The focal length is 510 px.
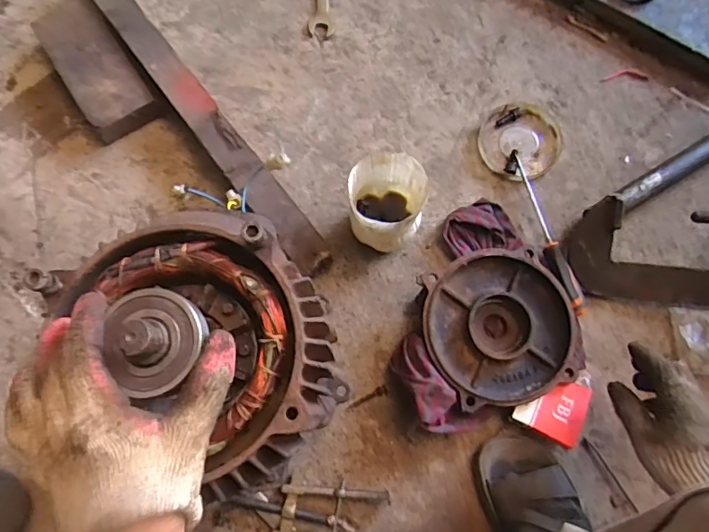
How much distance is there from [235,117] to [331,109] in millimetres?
142

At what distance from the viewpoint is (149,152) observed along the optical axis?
0.745 meters

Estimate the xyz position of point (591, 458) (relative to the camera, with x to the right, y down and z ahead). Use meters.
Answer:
(0.288, 0.234, 0.620)

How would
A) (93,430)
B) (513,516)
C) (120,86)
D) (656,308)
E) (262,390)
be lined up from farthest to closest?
(120,86)
(656,308)
(513,516)
(262,390)
(93,430)

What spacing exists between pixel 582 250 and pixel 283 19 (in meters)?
0.568

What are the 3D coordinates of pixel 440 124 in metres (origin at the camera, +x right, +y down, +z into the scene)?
(0.127, -0.209, 0.752)

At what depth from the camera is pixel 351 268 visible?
2.284ft

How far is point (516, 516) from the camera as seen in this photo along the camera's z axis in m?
0.572

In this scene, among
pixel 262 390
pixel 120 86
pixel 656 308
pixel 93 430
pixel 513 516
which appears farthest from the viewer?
pixel 120 86

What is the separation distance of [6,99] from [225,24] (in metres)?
0.348

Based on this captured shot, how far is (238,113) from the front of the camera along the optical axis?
76.2 centimetres

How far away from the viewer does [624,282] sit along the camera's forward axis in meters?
0.638

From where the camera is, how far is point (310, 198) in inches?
28.37

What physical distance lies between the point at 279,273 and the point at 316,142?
410mm

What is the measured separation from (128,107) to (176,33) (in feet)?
0.545

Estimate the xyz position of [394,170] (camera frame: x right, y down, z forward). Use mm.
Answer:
(51, -120, 640)

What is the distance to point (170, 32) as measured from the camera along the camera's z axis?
803mm

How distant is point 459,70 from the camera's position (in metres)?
0.772

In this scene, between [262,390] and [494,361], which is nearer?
[262,390]

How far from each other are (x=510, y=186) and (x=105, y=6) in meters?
0.645

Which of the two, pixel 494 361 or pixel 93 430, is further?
pixel 494 361

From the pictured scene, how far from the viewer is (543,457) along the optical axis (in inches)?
24.09

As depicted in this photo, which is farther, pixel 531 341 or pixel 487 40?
pixel 487 40
